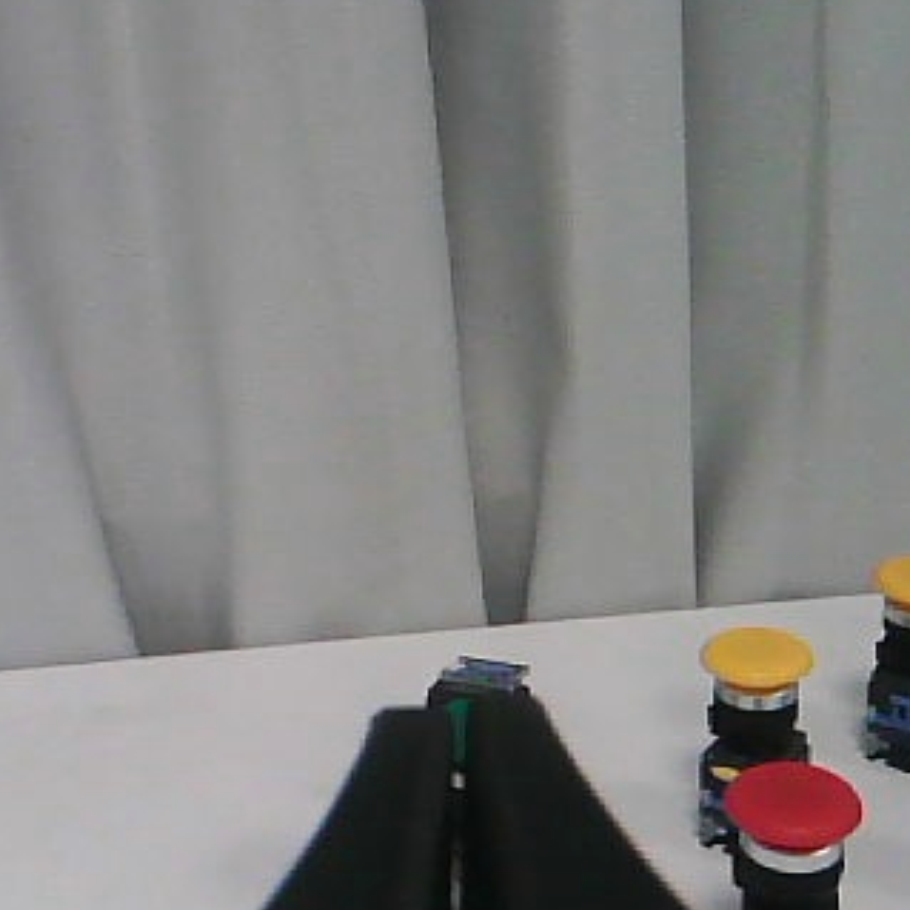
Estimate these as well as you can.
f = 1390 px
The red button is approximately 4 cm in width.
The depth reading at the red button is 39 cm.
